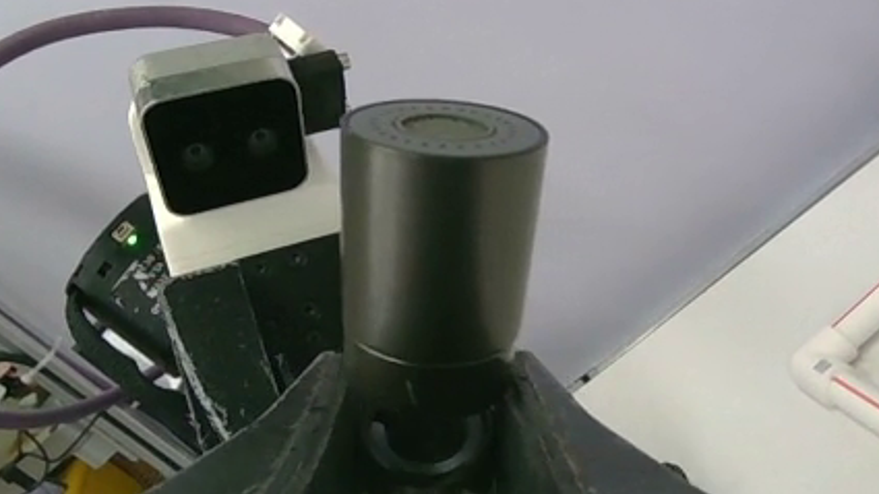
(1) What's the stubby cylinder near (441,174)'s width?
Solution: 2.6 cm, roughly.
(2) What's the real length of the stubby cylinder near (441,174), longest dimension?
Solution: That's around 4.5 cm.
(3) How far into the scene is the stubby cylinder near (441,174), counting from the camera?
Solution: Roughly 9.9 cm from the viewpoint.
